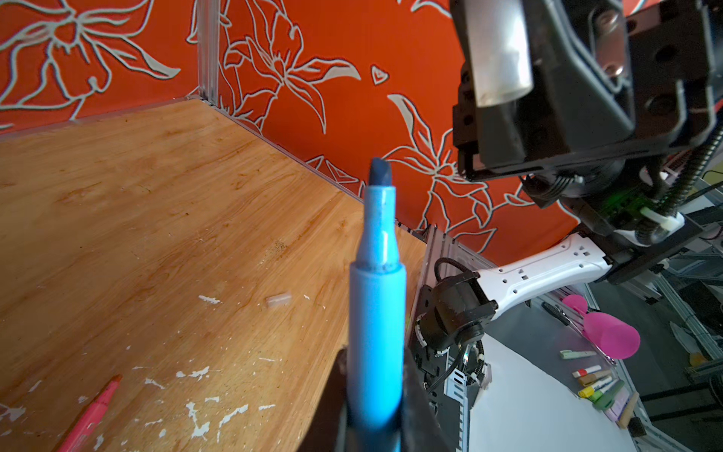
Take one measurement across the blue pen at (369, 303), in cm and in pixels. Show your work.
Real size ≈ 1.5 cm
Edge pixels: (349, 303), (405, 305)
Size in the image = √((405 - 349)² + (305 - 303)²) = 56 px
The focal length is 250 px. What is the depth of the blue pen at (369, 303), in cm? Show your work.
Depth = focal length · real size / size in the image = 250 · 1.5 / 56 = 6.7 cm
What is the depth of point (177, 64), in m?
0.623
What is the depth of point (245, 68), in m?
0.671
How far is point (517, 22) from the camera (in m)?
0.073
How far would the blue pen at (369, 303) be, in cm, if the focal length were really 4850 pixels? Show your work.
Depth = focal length · real size / size in the image = 4850 · 1.5 / 56 = 129.9 cm
